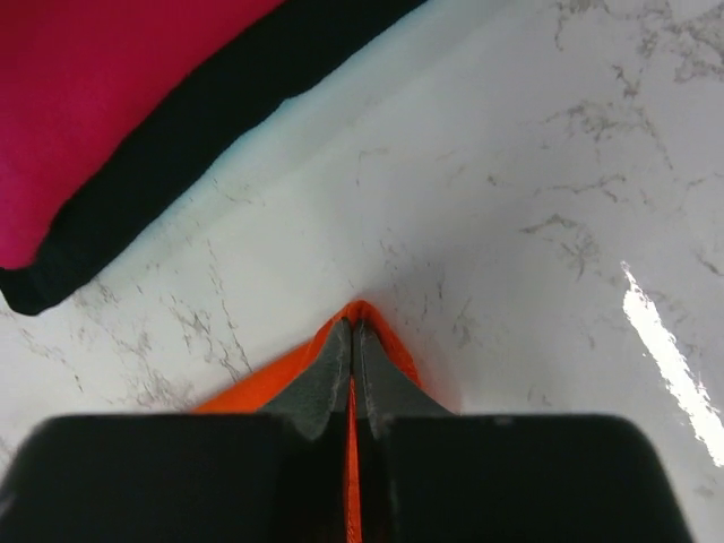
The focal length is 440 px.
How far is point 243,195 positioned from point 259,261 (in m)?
0.026

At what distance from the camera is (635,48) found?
0.351 ft

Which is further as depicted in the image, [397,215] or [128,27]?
[397,215]

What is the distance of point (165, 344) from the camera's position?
199 mm

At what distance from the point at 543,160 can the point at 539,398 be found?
0.070 m

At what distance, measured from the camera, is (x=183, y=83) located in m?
0.115

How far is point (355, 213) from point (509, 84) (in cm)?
6.0

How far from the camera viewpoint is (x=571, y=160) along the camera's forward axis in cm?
11.8

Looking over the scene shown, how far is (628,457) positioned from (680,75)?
0.363 feet

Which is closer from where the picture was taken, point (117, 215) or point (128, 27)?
point (128, 27)

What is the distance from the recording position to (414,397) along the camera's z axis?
3.38 inches

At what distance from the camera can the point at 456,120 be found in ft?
0.420

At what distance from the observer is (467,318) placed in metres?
0.138

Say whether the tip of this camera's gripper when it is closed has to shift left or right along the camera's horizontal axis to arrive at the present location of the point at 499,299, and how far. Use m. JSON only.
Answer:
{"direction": "right", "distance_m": 0.044}

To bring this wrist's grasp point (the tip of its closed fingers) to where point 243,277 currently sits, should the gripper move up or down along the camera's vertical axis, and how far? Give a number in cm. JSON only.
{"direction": "up", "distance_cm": 1.9}

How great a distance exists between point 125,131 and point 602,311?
0.461 feet

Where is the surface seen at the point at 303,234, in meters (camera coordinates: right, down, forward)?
(-0.020, -0.013, 0.157)

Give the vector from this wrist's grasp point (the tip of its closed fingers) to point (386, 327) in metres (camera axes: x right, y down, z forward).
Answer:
(0.011, -0.002, 0.001)

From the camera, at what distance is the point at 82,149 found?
0.401 feet

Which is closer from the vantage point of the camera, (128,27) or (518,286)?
(128,27)

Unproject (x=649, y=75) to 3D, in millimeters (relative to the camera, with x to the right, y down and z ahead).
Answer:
(71, -48, 107)

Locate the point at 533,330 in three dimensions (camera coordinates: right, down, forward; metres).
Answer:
(0.051, 0.017, 0.130)

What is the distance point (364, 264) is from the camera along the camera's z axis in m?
0.150

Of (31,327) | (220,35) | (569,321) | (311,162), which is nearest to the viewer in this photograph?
(220,35)

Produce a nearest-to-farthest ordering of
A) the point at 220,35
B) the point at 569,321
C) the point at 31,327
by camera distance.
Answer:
the point at 220,35 → the point at 569,321 → the point at 31,327

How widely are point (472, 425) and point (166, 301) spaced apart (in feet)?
0.607

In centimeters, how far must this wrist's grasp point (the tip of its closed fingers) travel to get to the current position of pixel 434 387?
3.2
